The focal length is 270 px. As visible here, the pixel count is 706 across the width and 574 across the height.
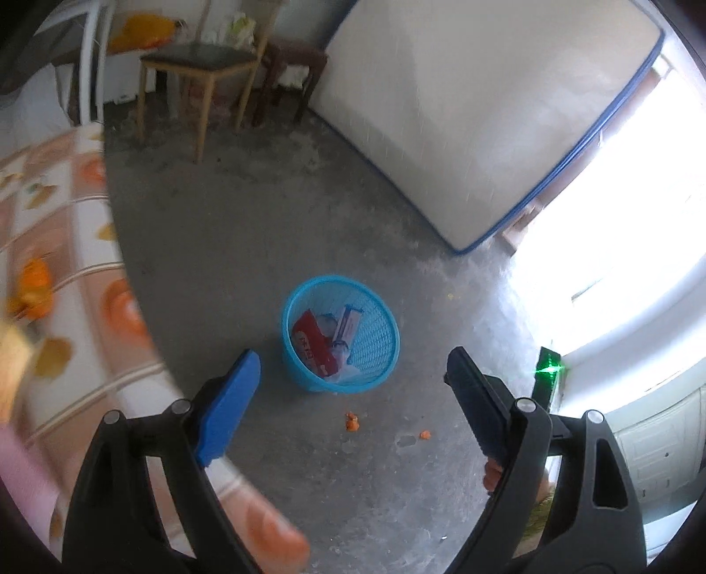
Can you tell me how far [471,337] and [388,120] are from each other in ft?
3.60

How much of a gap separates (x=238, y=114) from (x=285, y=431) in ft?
4.14

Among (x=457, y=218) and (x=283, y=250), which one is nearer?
(x=283, y=250)

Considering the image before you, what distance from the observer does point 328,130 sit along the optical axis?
1405mm

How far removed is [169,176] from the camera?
781 millimetres

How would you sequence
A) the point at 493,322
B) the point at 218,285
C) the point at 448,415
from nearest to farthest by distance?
1. the point at 218,285
2. the point at 448,415
3. the point at 493,322

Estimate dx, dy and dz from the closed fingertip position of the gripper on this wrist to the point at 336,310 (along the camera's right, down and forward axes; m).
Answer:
(-0.042, 0.034, 0.523)

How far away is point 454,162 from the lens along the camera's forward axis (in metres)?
1.09

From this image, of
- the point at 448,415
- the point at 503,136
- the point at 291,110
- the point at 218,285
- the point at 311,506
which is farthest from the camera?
the point at 291,110

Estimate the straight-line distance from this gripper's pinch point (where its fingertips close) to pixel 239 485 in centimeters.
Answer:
12.9

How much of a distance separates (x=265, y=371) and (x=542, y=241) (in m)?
2.45

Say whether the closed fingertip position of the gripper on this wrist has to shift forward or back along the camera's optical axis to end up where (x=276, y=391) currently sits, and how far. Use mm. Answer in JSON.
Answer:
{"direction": "forward", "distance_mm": 477}

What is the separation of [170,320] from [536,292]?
1.95 m

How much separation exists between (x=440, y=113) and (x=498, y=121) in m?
0.27

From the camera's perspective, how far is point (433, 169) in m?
1.17

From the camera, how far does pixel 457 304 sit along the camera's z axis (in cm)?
106.8

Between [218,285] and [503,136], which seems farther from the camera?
[503,136]

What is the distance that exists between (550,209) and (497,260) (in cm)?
96.2

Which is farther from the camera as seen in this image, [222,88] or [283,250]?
[222,88]

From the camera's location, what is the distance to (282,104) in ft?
4.57

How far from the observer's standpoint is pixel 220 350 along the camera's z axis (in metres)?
0.60

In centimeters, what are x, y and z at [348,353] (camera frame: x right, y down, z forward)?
(-1.5, 17.2, 63.4)

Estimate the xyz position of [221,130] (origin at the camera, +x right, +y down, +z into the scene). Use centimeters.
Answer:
(-63.0, -71.5, 103.1)

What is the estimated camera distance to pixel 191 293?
2.081 ft

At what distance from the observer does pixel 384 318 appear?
0.60 meters

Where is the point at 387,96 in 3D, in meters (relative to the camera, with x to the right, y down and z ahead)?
(0.165, -0.932, 1.138)

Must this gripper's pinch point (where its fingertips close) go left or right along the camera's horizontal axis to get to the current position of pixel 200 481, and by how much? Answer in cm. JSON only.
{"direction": "left", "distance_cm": 3.7}
